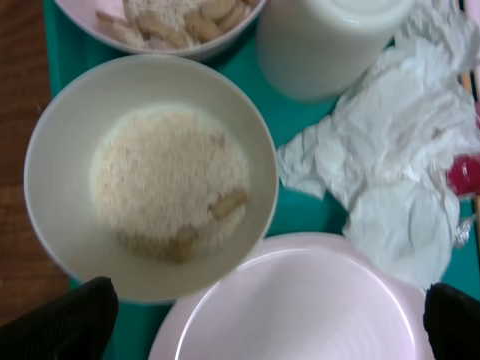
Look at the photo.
> If a hand at the photo's centre reaches for the bowl at pixel (138, 81), does it go left or right?
Left
> Does moving the bowl at pixel (138, 81) to the image centre require decreasing its x-coordinate?
No
